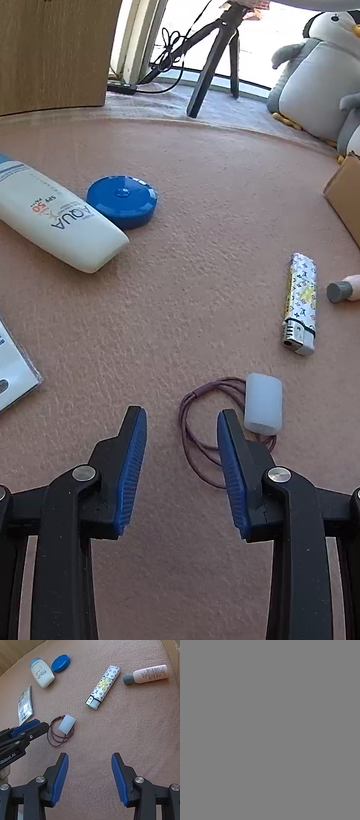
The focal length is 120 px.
Euclidean the spot at pixel (157, 723)–the patterned lighter seen at (103, 686) (centimeters): 9.8
depth of the spot at pixel (157, 723) (centimeters): 14.5
the pink bottle seen at (148, 674) distance to camera (centimeters): 14.7
far object the spot at pixel (108, 716) vs the spot at pixel (40, 713): spot at pixel (40, 713)
greater camera distance (the patterned lighter seen at (103, 686), the spot at pixel (19, 782)): spot at pixel (19, 782)
the spot at pixel (107, 736) camera distance (centimeters): 17.4
the spot at pixel (108, 716) ↔ the pink bottle seen at (148, 674) distance (centimeters): 8.6
the spot at pixel (57, 744) depth value (centimeters): 21.2
